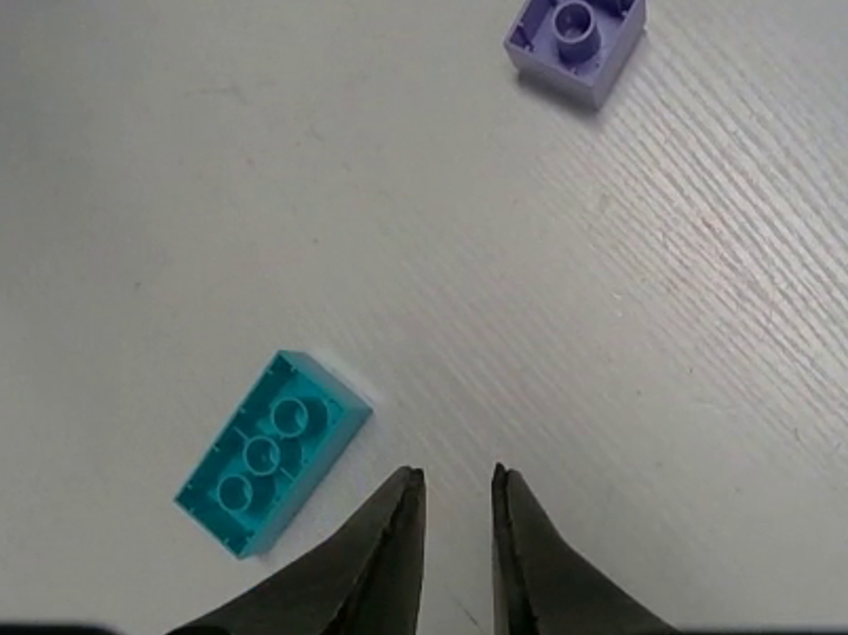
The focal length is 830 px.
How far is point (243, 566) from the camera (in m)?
0.295
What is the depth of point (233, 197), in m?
0.296
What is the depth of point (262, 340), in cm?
29.3
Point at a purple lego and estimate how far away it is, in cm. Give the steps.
Pixel: (572, 36)
Endpoints: (523, 4), (627, 56)
Apparent size = sqrt((627 - 523)^2 + (56 - 4)^2) = 116 px
Actual size: about 3.5 cm
Depth = focal length * actual size / apparent size = 830 * 3.5 / 116 = 25.0 cm
